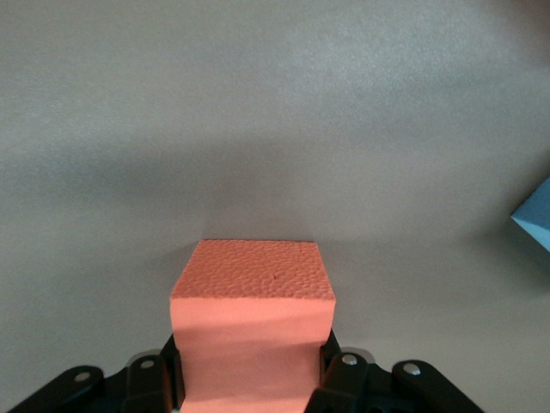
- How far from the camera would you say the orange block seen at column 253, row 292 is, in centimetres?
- ~12.3 centimetres
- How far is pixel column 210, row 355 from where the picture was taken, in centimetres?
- ~12.6 centimetres
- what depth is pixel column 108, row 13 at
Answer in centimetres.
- ~14.3 centimetres
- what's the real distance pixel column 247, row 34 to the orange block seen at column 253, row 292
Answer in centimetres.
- ~11.2 centimetres
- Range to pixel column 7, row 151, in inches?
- ~6.1 inches
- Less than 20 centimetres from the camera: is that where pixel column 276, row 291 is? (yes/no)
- yes
